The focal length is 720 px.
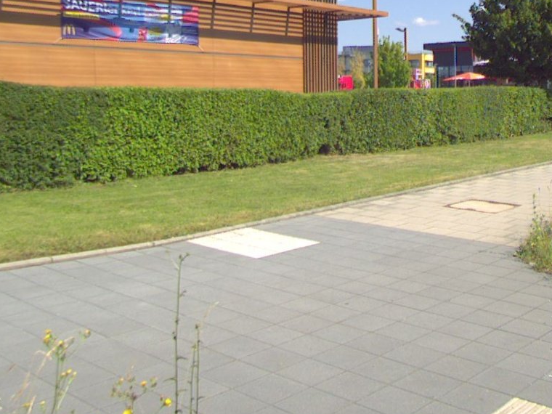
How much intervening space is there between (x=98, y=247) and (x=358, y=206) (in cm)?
357

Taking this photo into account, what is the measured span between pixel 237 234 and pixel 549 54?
17.1 meters

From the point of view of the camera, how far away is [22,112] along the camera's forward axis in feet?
35.1

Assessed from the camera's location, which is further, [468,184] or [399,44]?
[399,44]

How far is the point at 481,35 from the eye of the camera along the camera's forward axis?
22.8 m

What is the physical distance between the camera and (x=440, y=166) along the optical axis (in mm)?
13125

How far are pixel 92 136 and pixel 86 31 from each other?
7087 mm

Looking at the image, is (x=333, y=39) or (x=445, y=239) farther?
(x=333, y=39)

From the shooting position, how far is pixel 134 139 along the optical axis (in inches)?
468

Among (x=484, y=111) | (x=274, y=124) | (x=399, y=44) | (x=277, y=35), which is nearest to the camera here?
(x=274, y=124)

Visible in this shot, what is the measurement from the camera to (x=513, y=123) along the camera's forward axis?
2033 centimetres

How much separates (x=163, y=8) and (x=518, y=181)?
1118 centimetres

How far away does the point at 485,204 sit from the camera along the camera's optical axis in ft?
30.7

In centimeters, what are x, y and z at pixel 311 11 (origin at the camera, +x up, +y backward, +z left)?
(600, -2265, -115)

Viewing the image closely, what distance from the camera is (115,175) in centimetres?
1183

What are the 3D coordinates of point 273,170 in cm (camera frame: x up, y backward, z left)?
(62, -1276, 2)

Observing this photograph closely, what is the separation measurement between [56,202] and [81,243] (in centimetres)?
272

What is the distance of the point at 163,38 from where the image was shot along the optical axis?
62.4 feet

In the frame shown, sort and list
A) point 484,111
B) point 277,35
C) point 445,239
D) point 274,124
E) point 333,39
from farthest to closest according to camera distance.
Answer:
point 333,39
point 277,35
point 484,111
point 274,124
point 445,239

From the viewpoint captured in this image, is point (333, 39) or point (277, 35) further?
point (333, 39)

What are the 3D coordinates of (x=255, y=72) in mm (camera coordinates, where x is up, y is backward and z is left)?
(3823, -21332, 588)

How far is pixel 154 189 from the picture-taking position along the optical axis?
10.8 metres

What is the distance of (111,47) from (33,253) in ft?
39.3
